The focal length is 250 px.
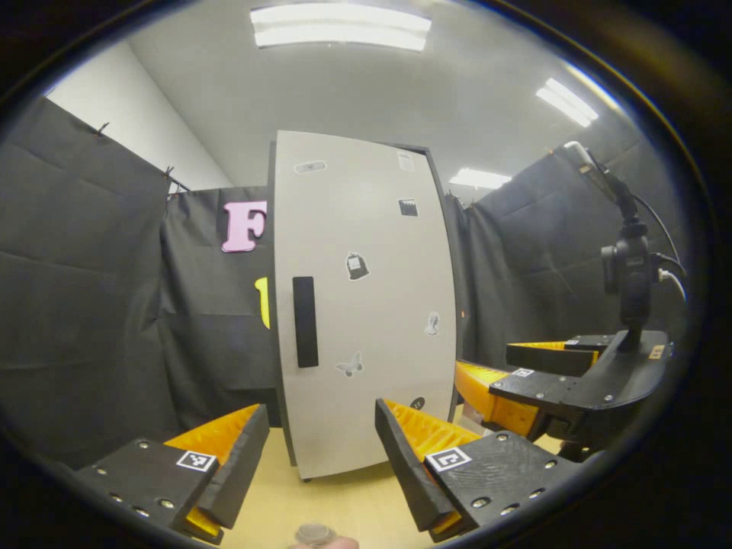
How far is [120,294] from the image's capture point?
24.92 inches

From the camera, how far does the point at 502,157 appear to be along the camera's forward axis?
2.24 meters

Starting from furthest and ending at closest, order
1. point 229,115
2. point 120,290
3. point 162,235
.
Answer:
point 229,115, point 162,235, point 120,290

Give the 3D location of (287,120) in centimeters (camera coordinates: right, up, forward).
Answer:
(-67.4, 172.4, 185.3)

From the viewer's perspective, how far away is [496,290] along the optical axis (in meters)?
1.18

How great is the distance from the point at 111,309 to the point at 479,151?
3.37 m

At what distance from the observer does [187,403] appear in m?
0.78

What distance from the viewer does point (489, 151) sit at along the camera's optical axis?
2.19 m

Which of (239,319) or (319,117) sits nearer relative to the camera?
(239,319)

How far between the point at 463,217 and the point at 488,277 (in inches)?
19.27

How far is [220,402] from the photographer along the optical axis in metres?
0.85

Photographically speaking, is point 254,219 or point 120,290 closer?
point 120,290

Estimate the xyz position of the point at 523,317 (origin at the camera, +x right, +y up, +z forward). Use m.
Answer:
(0.784, -0.227, 0.999)

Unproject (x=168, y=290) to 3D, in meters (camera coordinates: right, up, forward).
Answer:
(-0.971, -0.093, 0.920)

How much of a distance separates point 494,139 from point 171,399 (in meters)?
3.52

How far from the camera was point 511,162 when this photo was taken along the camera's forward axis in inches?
89.94

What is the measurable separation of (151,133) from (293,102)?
128.2 cm

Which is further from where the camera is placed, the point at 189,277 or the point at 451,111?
the point at 451,111

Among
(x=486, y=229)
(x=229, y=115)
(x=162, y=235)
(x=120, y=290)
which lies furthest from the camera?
(x=229, y=115)

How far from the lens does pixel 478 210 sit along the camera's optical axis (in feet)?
4.55

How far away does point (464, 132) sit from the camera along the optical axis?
195.7cm

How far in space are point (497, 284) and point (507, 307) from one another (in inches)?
6.24

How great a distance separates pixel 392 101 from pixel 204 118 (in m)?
1.83
